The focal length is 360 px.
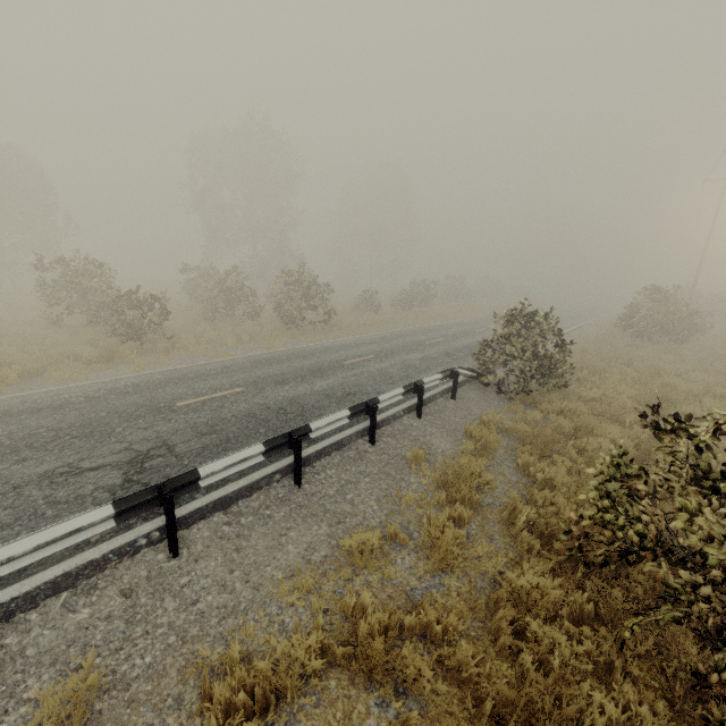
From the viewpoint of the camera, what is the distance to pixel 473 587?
14.3 feet

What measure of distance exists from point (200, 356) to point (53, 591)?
10918 mm

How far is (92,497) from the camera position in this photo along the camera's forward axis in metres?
5.18

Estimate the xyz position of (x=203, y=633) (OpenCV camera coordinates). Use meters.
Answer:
(-1.58, 2.68, 3.59)

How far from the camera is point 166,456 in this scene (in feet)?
20.7

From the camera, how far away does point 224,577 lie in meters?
4.23

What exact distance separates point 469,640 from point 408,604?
2.22 ft

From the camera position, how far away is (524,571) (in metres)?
4.23

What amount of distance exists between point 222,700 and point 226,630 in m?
0.90

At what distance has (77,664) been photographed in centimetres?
327

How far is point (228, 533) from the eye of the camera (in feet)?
16.1

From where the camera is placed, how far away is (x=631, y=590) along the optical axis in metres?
4.16

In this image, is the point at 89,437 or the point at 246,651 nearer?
the point at 246,651

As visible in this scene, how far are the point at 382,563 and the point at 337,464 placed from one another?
2444mm

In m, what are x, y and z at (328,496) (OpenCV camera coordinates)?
(-0.56, 2.14, 5.84)

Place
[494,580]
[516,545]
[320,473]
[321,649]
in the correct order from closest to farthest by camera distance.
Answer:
[321,649] → [494,580] → [516,545] → [320,473]

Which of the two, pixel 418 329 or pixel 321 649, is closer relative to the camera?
pixel 321 649

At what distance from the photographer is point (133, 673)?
322cm

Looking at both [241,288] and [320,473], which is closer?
[320,473]

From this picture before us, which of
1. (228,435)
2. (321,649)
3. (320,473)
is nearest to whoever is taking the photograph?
(321,649)

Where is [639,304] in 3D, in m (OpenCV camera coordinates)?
(17.01, -3.60, 22.36)

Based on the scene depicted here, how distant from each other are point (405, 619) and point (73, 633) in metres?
3.23
